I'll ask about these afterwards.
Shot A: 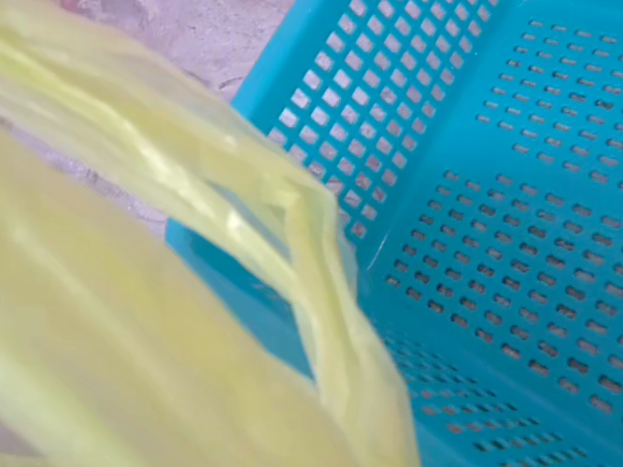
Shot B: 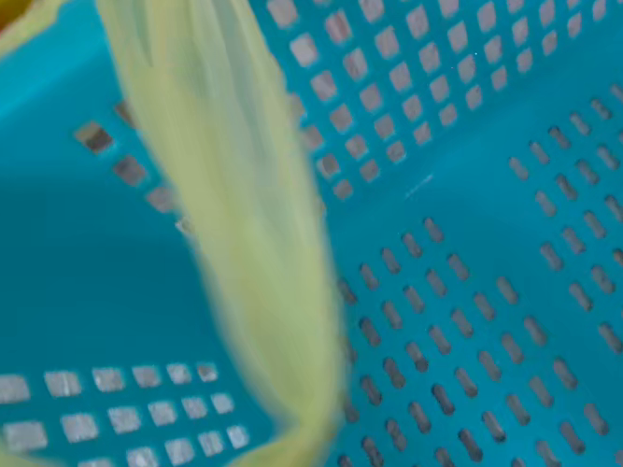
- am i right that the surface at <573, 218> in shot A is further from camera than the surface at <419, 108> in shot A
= Nope.
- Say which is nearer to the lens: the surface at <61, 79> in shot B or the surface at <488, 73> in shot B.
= surface at <61, 79> in shot B
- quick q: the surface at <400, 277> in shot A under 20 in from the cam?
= Yep.
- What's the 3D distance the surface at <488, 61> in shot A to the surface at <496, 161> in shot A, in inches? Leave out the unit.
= 2.5
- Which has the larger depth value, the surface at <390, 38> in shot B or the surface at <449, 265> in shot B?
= surface at <449, 265> in shot B
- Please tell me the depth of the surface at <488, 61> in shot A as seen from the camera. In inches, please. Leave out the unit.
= 13.8
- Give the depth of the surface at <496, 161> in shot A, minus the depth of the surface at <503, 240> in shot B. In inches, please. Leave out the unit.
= 4.7
